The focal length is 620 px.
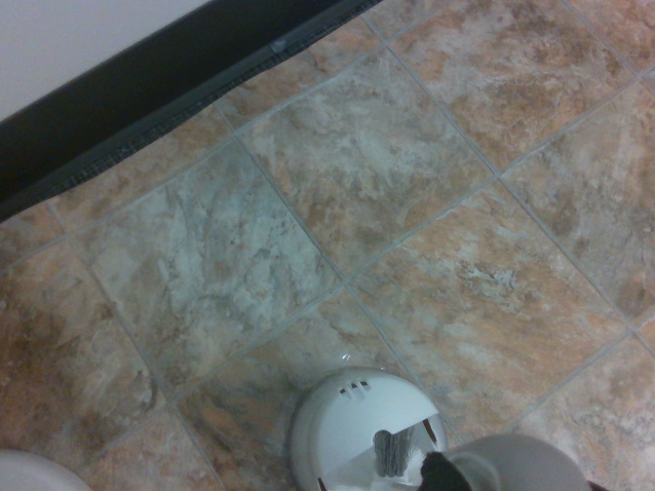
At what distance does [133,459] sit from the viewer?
54.5 centimetres

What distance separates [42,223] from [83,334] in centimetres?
12.1

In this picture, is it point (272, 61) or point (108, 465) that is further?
point (272, 61)

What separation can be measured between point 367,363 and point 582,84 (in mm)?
380

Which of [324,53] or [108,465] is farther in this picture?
[324,53]

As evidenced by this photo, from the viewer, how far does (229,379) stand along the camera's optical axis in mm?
567

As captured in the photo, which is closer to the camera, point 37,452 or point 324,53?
point 37,452

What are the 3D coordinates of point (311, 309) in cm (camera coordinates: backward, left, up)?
(-58.8, 1.5, -6.1)

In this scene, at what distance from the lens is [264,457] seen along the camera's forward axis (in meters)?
0.546

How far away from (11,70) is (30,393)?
0.917 feet

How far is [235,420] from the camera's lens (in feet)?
1.823

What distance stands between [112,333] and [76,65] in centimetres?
24.2

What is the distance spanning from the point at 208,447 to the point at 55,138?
0.324 metres

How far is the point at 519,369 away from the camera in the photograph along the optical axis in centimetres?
57.0

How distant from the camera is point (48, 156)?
0.612 m

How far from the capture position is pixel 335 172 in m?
0.633

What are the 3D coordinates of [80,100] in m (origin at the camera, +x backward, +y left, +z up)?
(-0.583, 0.229, 0.135)

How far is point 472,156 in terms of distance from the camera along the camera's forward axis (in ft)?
2.102

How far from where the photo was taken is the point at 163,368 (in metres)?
0.570

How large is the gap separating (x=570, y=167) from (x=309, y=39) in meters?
0.307

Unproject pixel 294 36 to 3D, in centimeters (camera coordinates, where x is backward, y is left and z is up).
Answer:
(-68.1, 3.6, 22.8)
